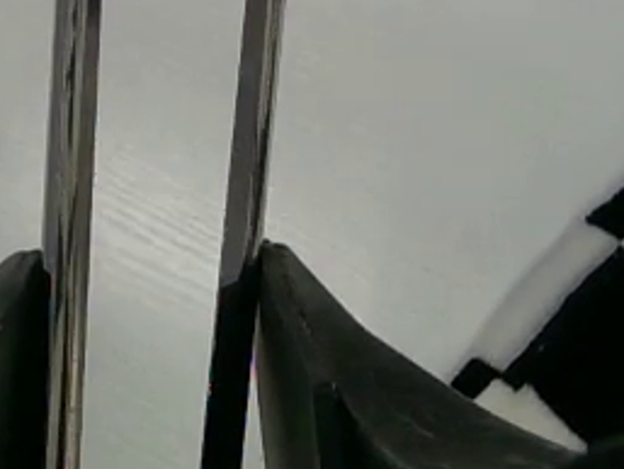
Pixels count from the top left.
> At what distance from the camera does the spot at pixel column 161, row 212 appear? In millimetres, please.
331
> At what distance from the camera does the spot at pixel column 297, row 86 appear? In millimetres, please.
335
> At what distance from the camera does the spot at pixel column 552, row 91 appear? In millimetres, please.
327
